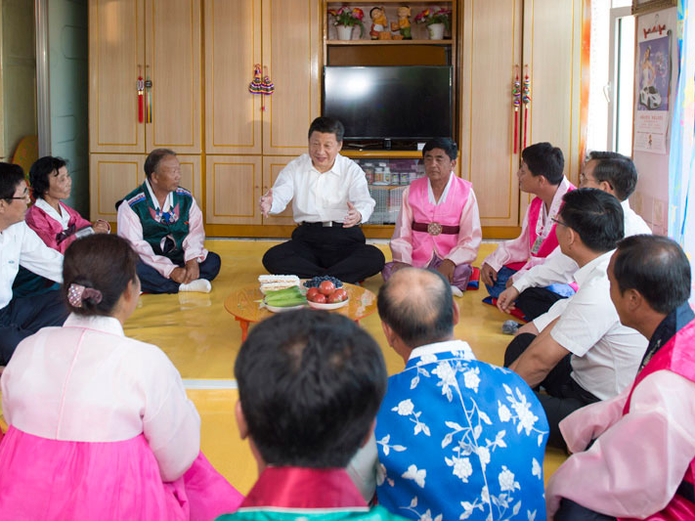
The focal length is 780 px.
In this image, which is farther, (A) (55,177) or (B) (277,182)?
(B) (277,182)

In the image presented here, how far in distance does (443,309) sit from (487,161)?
5.00 metres

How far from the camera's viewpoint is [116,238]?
6.22ft

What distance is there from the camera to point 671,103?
4363mm

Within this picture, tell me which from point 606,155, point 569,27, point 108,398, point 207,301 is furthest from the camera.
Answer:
point 569,27

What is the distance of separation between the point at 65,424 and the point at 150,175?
339 centimetres

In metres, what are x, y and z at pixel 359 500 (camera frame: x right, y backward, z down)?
(0.02, -1.05, 0.32)

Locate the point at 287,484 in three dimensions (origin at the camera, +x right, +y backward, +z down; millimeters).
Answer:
(-78, -1027, 294)

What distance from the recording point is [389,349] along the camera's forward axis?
12.3 feet

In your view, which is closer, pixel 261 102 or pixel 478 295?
pixel 478 295

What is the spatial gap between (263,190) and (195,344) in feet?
10.1

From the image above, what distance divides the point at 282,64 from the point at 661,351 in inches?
208

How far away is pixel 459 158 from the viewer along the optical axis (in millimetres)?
6534

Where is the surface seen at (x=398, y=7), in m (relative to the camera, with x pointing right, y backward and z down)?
(0.45, -6.86, -2.22)

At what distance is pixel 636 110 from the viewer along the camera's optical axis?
4.90 meters

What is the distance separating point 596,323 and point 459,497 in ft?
3.79

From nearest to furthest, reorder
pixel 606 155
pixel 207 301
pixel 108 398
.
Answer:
pixel 108 398 → pixel 606 155 → pixel 207 301

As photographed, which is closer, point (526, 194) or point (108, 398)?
point (108, 398)

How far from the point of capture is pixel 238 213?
6.78 meters

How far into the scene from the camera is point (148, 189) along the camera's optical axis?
4.89 m

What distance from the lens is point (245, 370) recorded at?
3.48 ft

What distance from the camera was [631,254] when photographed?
1.98m

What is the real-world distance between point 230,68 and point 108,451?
5.36m
